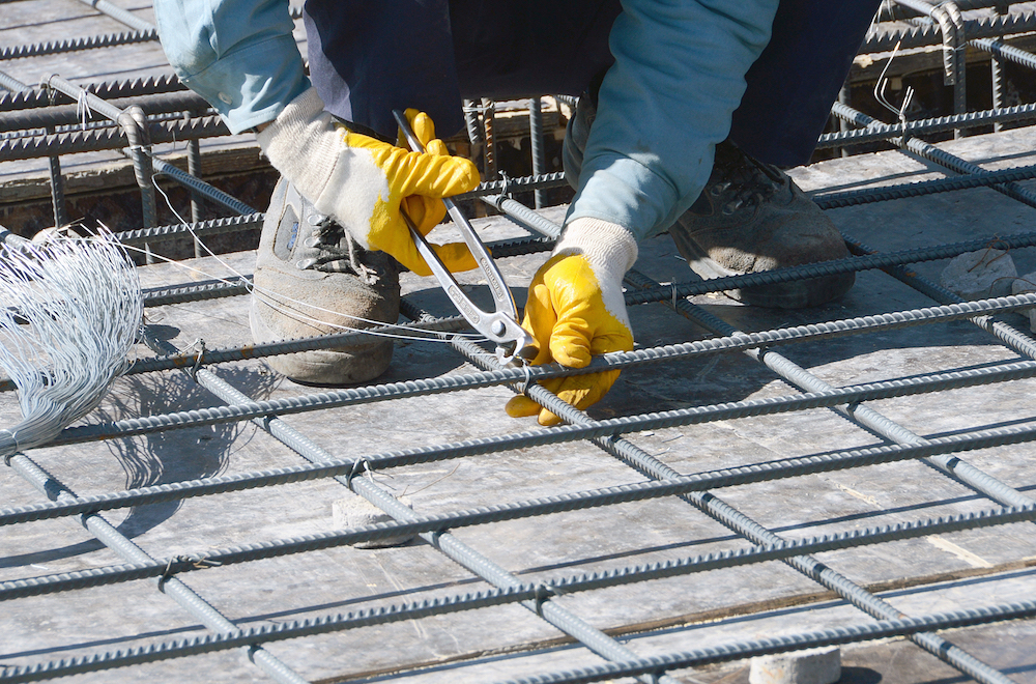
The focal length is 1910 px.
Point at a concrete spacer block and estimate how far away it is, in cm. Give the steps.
Location: (366, 517)
Edges: (332, 504), (412, 538)
Apparent size = sqrt((412 - 332)**2 + (538 - 504)**2) = 87 px
True size ~ 6.4 cm
Distance from the camera = focal length * true size / apparent size = 1910 * 6.4 / 87 = 140.5 cm
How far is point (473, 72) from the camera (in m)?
1.806
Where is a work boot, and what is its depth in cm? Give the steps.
Location: (321, 292)
Edges: (276, 187), (358, 381)
Apparent size = sqrt((358 - 276)**2 + (381 - 187)**2) = 211 px
True size ~ 18.3 cm
Distance from the camera = focal length * true size / apparent size = 1910 * 18.3 / 211 = 165.7 cm
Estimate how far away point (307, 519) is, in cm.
144.0
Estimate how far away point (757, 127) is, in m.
1.784
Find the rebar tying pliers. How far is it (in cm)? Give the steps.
Location: (498, 288)
Edges: (393, 112), (519, 363)
Apparent size = sqrt((519 - 393)**2 + (363 - 112)**2) = 281 px
True size ~ 22.4 cm
Distance from the camera = focal length * true size / apparent size = 1910 * 22.4 / 281 = 152.3 cm
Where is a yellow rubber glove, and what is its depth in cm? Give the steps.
Location: (371, 179)
Edges: (269, 125), (475, 262)
Apparent size = sqrt((475 - 269)**2 + (262 - 125)**2) = 247 px
True size ~ 20.0 cm
Distance from the camera = focal length * true size / apparent size = 1910 * 20.0 / 247 = 154.7 cm
